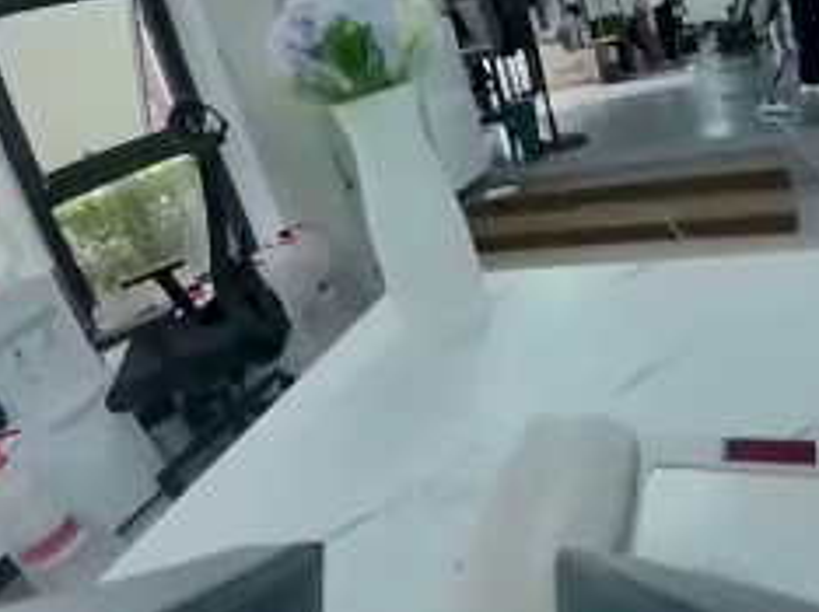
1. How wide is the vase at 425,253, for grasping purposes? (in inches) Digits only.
3
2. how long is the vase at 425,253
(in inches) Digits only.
9
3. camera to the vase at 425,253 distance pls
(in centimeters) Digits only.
47
